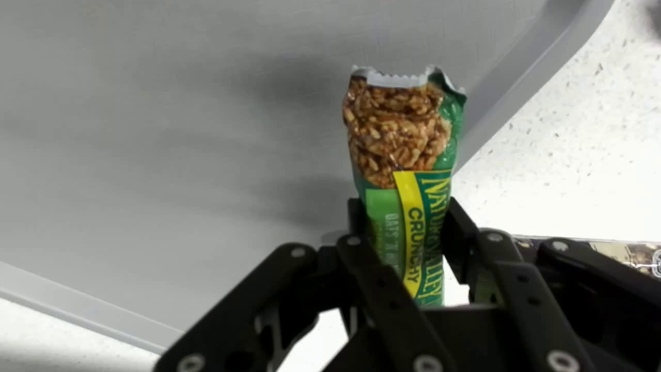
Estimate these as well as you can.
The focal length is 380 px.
[request] What's the range from the camera to pixel [204, 22] (millimeters)?
[reply] 188 mm
[request] the depth at pixel [214, 183] (millimeters)?
[reply] 241 mm
[request] pixel [553, 20] further from lens than pixel [589, 99]
[reply] No
[request] How much distance separates the camera from pixel [407, 355] (millimeters)?
[reply] 71 mm
[request] Nearer to camera: pixel [421, 189], or pixel [19, 165]?
[reply] Pixel [421, 189]
[request] From pixel [553, 20], how far is pixel [204, 22] (millimeters)?
[reply] 167 mm
